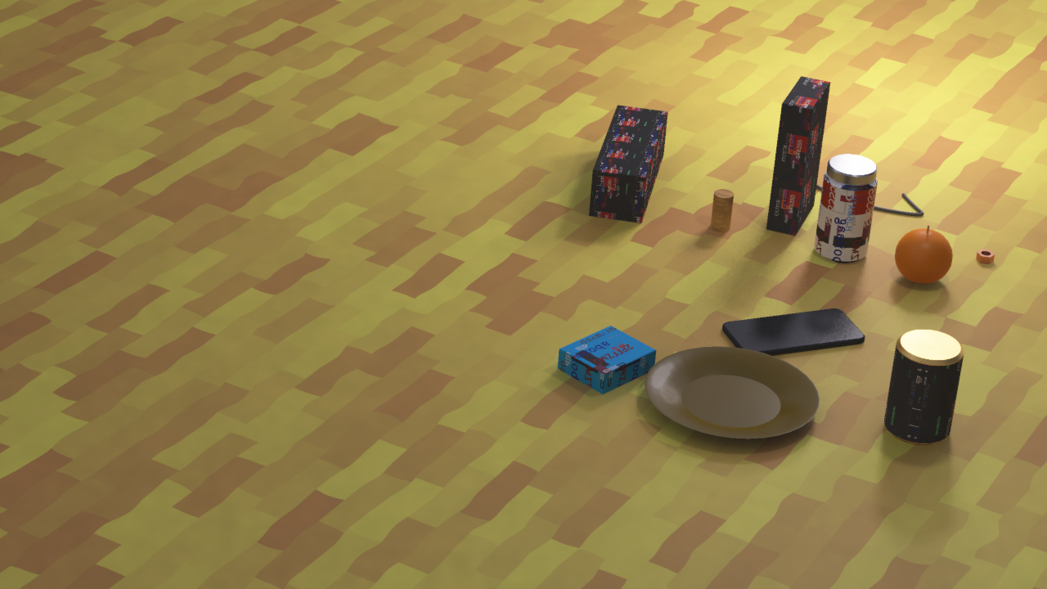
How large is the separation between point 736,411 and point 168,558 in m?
0.68

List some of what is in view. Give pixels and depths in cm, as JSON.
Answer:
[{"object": "box", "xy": [628, 164], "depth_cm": 307.8}]

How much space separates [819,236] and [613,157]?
28.7 cm

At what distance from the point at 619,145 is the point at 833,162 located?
0.30 m

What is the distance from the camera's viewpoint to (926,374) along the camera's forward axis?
260.4 cm

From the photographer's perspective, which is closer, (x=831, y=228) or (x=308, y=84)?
(x=831, y=228)

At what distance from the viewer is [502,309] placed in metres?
2.86

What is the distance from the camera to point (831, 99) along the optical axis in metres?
3.46

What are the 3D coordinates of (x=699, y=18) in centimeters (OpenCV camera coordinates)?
(27.2, -42.6, 369.3)

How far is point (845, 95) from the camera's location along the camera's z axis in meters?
3.47

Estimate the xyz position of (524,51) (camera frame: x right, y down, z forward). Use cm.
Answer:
(0.2, -36.0, 354.2)

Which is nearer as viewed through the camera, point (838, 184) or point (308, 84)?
point (838, 184)

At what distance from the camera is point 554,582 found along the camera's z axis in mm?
2388

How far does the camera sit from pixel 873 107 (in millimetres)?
3440

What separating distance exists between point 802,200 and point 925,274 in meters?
0.20

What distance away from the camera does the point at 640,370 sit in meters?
2.74

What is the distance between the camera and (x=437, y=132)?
3.28 m

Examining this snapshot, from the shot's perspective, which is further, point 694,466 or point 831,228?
point 831,228
